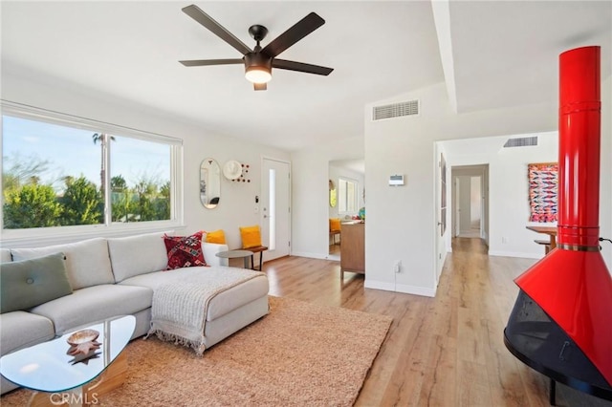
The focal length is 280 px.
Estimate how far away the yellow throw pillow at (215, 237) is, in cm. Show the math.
Opposite edges: (205, 236), (225, 236)
Actual size: about 31.4 cm
Apparent size = 225 - 205 = 20 px
Depth = focal length * actual size / apparent size = 280 * 31.4 / 20 = 439.6 cm
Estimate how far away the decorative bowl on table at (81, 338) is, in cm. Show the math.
Opposite edges: (67, 340), (99, 333)
Actual size: about 19.5 cm
Apparent size = sqrt((99 - 67)^2 + (340 - 333)^2) = 33 px
Depth = focal length * actual size / apparent size = 280 * 19.5 / 33 = 165.5 cm
